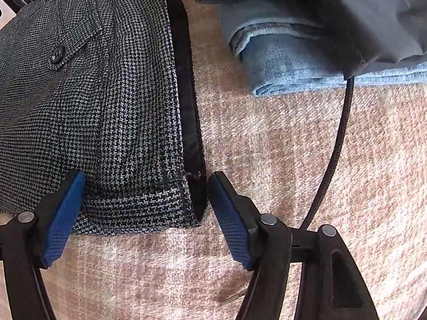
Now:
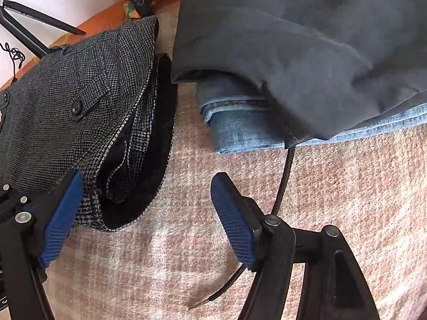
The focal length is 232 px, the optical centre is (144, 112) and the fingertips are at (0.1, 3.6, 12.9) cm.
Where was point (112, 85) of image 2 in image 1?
[105, 23]
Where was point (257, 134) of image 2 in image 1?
[308, 64]
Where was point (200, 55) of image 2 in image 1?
out of view
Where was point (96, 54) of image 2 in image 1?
out of view
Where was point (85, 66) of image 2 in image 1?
[71, 9]
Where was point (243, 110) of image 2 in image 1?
[289, 35]
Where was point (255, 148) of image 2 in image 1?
[303, 83]
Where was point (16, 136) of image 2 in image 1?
out of view
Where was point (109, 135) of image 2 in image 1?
[98, 79]
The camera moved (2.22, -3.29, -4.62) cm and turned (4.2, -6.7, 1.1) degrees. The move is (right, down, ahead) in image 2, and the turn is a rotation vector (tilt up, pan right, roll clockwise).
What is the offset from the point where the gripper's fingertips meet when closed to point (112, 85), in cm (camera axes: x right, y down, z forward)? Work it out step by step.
Same point in image 1: (105, 23)
Lens distortion: too large to triangulate
Depth ≈ 21.9 cm
Right of the camera = (x - centre x) · depth / focal length = (112 - 144) · 21.9 / 232 = -3.0 cm
Down from the camera = (y - centre y) · depth / focal length = (85 - 112) · 21.9 / 232 = -2.5 cm
Offset = (right, down, depth) - fingertips = (-3.0, -2.5, 21.9) - (0.1, 3.6, 12.9) = (-3.1, -6.1, 9.0) cm
If I closed now, would that point be between the fingertips? no
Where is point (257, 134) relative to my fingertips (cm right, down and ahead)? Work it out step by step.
Same point in image 1: (308, 64)
Lens distortion: too large to triangulate
Depth ≈ 13.1 cm
Right of the camera ≈ 7.0 cm
Down from the camera ≈ 1.4 cm
Offset = (right, down, depth) - fingertips = (7.0, 1.4, 13.1) - (0.1, 3.6, 12.9) = (6.9, -2.2, 0.2) cm
If I closed now, would that point be between the fingertips? no
